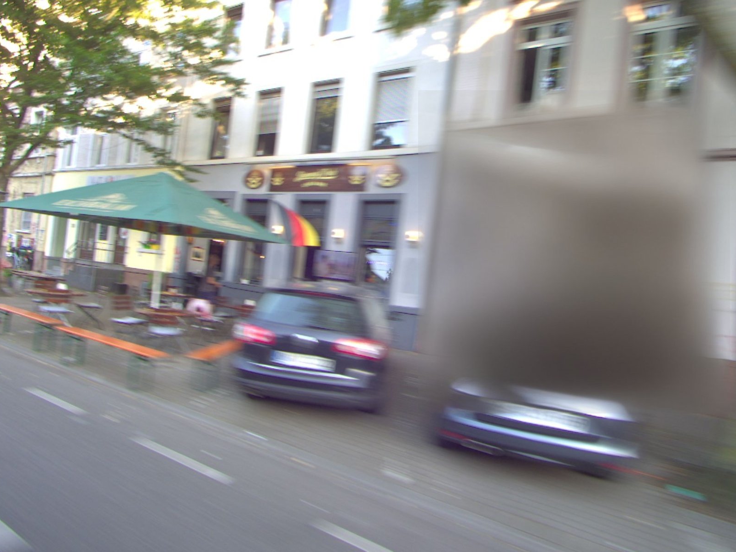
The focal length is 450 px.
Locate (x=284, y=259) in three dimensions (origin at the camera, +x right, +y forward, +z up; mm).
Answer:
(-2413, 13031, 454)

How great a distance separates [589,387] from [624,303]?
6105mm

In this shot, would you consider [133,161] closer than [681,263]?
No

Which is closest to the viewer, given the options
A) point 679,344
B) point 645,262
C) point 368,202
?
point 679,344

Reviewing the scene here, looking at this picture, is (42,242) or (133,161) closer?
(133,161)

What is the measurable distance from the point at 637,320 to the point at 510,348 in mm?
6039

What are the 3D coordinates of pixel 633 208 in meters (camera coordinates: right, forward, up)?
(5.43, 9.47, 1.32)

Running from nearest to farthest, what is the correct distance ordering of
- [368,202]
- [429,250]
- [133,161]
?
[429,250] → [368,202] → [133,161]

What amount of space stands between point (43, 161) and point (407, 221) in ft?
61.4

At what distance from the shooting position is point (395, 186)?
37.5 feet

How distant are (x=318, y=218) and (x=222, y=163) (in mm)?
4274

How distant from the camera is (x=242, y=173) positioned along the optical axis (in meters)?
14.2

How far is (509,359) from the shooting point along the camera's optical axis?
3.78 meters

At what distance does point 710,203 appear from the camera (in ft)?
27.2

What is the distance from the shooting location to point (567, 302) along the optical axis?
366 inches

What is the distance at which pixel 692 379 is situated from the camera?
8128 mm

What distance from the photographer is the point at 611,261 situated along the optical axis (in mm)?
9095

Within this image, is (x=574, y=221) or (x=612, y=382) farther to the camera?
(x=574, y=221)

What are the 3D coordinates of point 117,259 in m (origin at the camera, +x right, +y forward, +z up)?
(-9.75, 17.39, 0.61)

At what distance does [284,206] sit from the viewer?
11.0 metres

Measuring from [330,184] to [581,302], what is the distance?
682cm

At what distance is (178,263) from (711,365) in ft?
48.1

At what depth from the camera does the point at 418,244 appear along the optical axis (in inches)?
433
